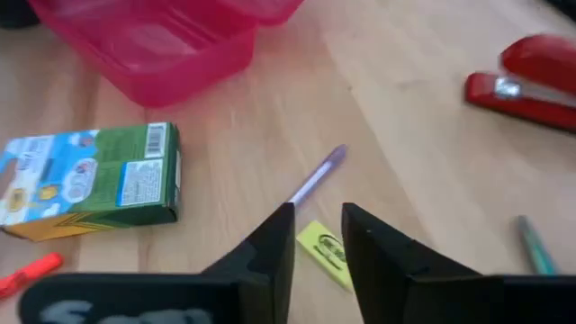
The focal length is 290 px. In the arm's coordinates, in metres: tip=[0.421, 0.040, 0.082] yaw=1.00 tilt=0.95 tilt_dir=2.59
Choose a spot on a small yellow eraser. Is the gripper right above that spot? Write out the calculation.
Small yellow eraser: pixel (321, 249)
Going straight down, the gripper lands at: (308, 273)
Error right in the image ≈ 0.009 m
Error up in the image ≈ 0.013 m
Image right, in the arm's axes = (cos(yaw), sin(yaw)) = (cos(1.00), sin(1.00)) = (0.540, 0.841)
Image up, in the arm's axes = (-sin(yaw), cos(yaw)) = (-0.841, 0.540)
Move = error right · image right + error up · image up = 0.009 · (0.540, 0.841) + 0.013 · (-0.841, 0.540) = (-0.006, 0.015) m
Goal = tip + move = (0.421, 0.040) + (-0.006, 0.015) = (0.415, 0.055) m
Length of the move = √((-0.006)² + 0.015²) = 0.016 m
Lined up (within 0.02 m)? 0.016 < 0.02, so yes
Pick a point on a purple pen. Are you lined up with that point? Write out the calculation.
Purple pen: pixel (314, 183)
Going straight down, the gripper lands at: (308, 273)
Error right in the image ≈ 0.007 m
Error up in the image ≈ 0.065 m
Image right, in the arm's axes = (cos(yaw), sin(yaw)) = (cos(1.00), sin(1.00)) = (0.540, 0.841)
Image up, in the arm's axes = (-sin(yaw), cos(yaw)) = (-0.841, 0.540)
Move = error right · image right + error up · image up = 0.007 · (0.540, 0.841) + 0.065 · (-0.841, 0.540) = (-0.051, 0.041) m
Goal = tip + move = (0.421, 0.040) + (-0.051, 0.041) = (0.370, 0.081) m
Length of the move = √((-0.051)² + 0.041²) = 0.065 m
Lined up (within 0.02 m)? 0.065 ≥ 0.02, so no
